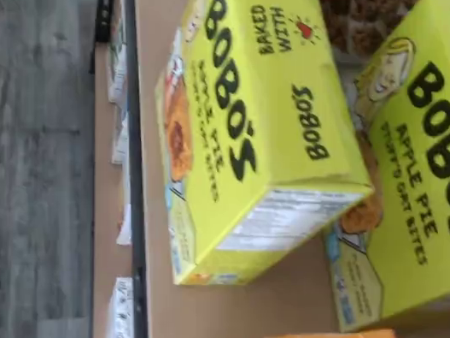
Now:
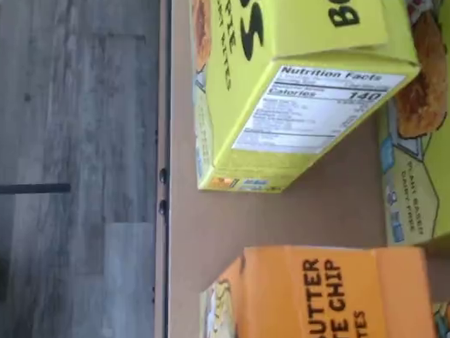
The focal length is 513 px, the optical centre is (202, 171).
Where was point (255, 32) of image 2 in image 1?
[247, 160]
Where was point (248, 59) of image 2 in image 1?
[239, 180]
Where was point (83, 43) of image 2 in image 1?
[16, 138]
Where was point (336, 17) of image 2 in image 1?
[311, 152]
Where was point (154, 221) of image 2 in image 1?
[91, 315]
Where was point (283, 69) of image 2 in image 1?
[274, 191]
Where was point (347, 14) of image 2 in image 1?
[319, 150]
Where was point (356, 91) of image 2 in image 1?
[324, 205]
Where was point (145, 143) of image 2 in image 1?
[80, 235]
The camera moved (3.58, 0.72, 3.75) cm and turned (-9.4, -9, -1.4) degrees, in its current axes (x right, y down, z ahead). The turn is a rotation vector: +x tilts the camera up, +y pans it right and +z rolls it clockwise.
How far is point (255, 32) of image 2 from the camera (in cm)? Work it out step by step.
Same point in image 1: (247, 160)
Lens distortion: small
With the camera's turn undone = (247, 160) rotated by (9.4, 9, 1.4) degrees = (333, 75)
Disparity in x = 333 - 255 = 78 px
Pixels from centre = 333 - 202 = 131 px
Depth = (focal length · move right - pixels from centre · move ahead) / disparity = (513 · 3.58 - 131 · 3.75) / 78 = (1836.54 - 491.25) / 78 = 1345.29 / 78 = 17.2 cm
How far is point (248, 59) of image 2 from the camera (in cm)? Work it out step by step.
Same point in image 1: (239, 180)
Lens distortion: small
With the camera's turn undone = (239, 180) rotated by (9.4, 9, 1.4) degrees = (323, 96)
Disparity in x = 323 - 248 = 75 px
Pixels from centre = 323 - 202 = 121 px
Depth = (focal length · move right - pixels from centre · move ahead) / disparity = (513 · 3.58 - 121 · 3.75) / 75 = (1836.54 - 453.75) / 75 = 1382.79 / 75 = 18.4 cm
